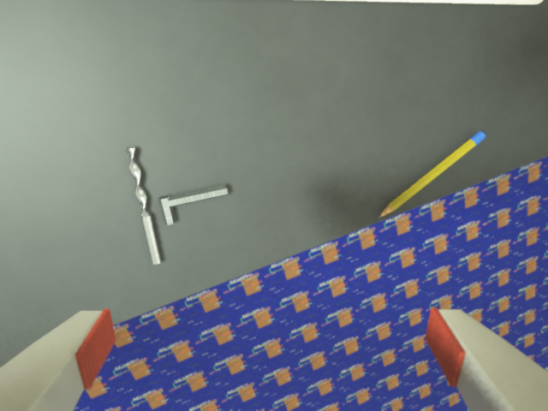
depth at the hex key at (187, 199): 11.6 inches
true distance the point at (353, 364) to the hex key at (187, 199): 57.4 inches
est. distance the point at (303, 326) to the pencil at (433, 173): 45.0 inches
the pencil at (433, 173) depth estimate: 14.0 inches
